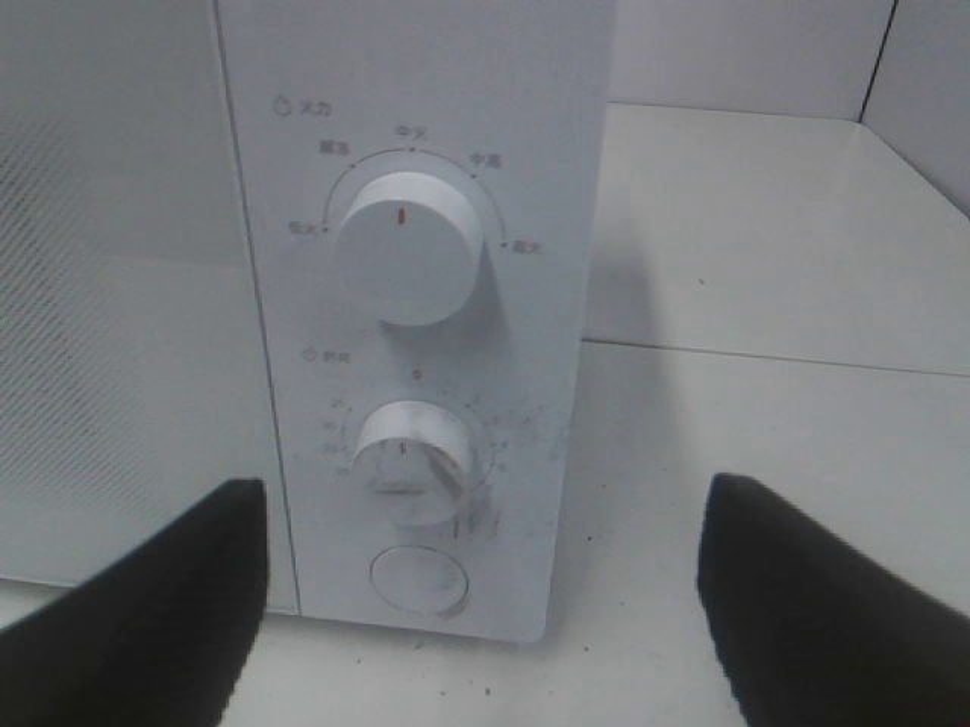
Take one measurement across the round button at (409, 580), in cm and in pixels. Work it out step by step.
Real size ~ 3.5 cm
Edges: (370, 580), (466, 580)
Size in the image = 466 - 370 = 96 px
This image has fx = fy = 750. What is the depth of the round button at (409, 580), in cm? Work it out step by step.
Distance = focal length * real size / size in the image = 750 * 3.5 / 96 = 27.3 cm
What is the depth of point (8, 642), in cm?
7.3
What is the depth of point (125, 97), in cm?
19.3
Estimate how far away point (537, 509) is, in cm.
25.2
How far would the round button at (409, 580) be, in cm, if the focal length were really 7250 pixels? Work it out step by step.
Distance = focal length * real size / size in the image = 7250 * 3.5 / 96 = 264.3 cm
